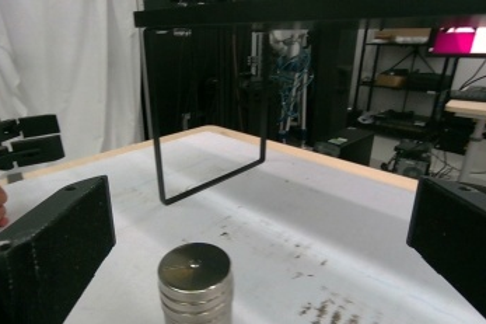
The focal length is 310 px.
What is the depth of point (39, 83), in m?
1.503
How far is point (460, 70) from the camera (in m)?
2.537
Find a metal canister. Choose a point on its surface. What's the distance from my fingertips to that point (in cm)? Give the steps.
Where the fingertips would meet: at (256, 185), depth ≈ 11.2 cm
Metal canister: at (193, 267), depth ≈ 16.2 cm
Ahead = object depth - fingertip depth = 16.2 - 11.2 = 5.0 cm
Right of the fingertips ≈ -2.9 cm
Down from the fingertips ≈ 4.7 cm
Distance = sqrt(ahead^2 + right^2 + down^2) = sqrt(5.0^2 + (-2.9)^2 + 4.7^2) = 7.4 cm
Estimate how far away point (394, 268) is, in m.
0.274
